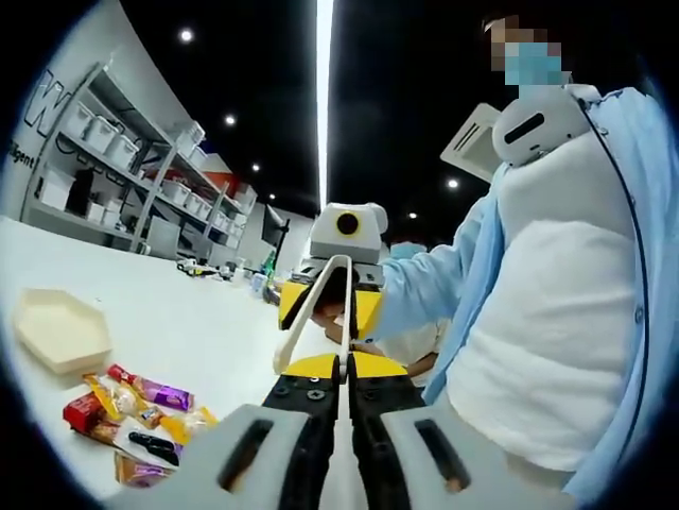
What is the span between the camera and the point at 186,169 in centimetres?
247.6

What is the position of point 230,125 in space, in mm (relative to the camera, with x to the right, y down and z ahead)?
(-1961, -2235, 3061)

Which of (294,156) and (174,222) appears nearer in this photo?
(174,222)

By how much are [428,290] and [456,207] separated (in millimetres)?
3975

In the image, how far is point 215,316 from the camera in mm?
629

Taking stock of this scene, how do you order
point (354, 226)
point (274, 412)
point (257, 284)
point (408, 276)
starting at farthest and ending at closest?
1. point (257, 284)
2. point (408, 276)
3. point (354, 226)
4. point (274, 412)

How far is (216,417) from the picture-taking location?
0.20 m

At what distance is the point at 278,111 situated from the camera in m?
2.63

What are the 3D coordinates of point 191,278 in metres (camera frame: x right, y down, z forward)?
(-0.829, 0.129, 1.015)

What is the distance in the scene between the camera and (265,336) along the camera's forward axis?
65.4cm

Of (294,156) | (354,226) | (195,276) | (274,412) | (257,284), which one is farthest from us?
(294,156)

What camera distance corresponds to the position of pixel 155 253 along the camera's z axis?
1.91m

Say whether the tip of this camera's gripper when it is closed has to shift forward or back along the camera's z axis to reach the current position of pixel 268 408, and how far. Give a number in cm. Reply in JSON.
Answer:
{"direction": "back", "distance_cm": 6.7}

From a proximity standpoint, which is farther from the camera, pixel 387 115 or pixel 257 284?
pixel 387 115

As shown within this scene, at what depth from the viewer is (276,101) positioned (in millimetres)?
2426

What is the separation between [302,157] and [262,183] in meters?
1.96

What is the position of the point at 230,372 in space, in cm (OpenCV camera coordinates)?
(-21.3, 22.1, 34.3)

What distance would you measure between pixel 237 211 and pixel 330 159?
8.065ft

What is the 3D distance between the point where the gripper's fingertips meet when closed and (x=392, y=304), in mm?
221

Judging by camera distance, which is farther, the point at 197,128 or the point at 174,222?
the point at 174,222

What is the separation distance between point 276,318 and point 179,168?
2.97 meters

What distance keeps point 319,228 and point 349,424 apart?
32.1 centimetres

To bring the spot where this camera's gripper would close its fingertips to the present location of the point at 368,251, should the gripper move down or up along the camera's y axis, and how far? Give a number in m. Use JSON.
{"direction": "up", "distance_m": 0.055}

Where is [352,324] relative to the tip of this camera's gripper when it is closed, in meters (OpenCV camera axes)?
(0.008, -0.006, 0.015)

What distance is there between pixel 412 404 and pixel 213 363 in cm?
42.3

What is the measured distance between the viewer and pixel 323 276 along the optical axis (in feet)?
0.62

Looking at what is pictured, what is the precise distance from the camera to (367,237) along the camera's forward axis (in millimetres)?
248
